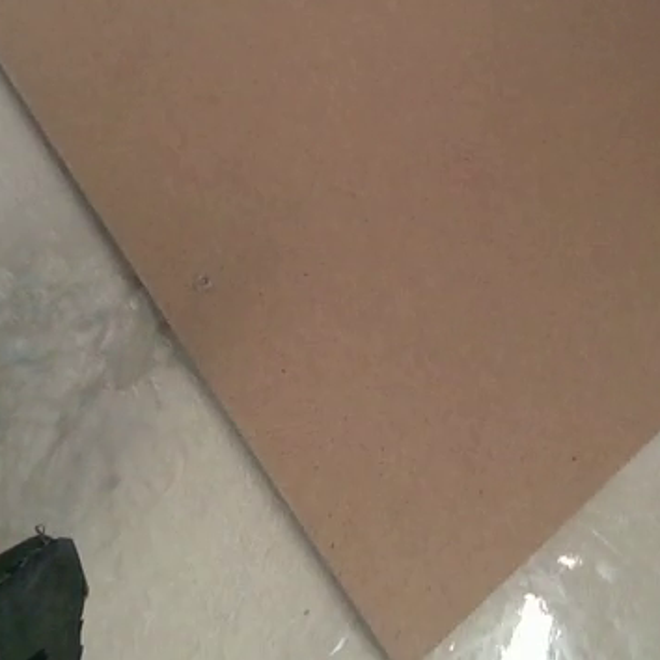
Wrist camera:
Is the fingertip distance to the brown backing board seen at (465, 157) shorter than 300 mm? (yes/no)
yes
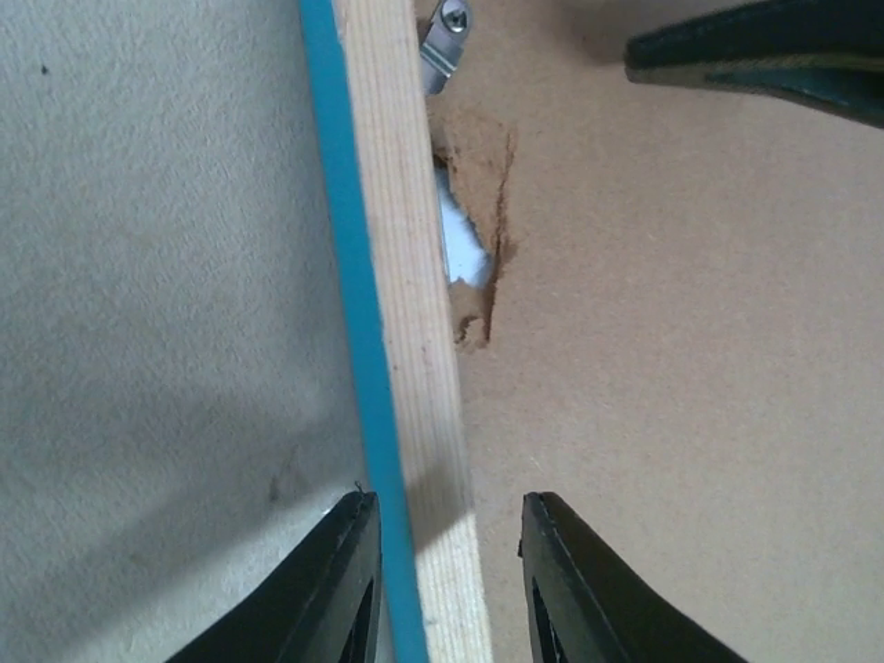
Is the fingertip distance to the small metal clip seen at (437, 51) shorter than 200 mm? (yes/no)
yes
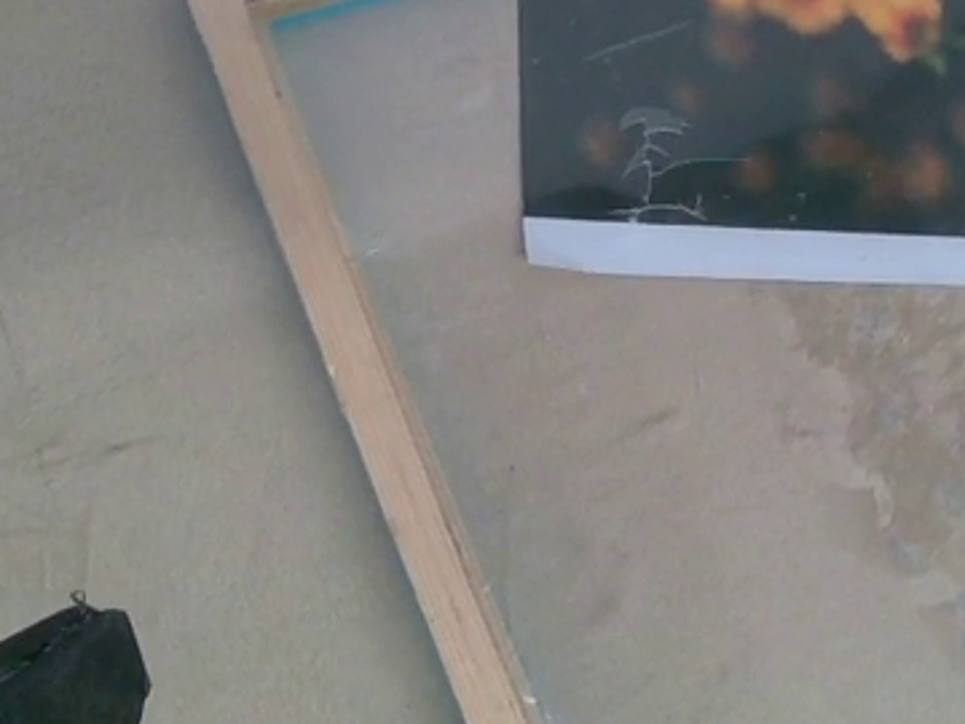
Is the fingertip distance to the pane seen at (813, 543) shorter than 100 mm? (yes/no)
no
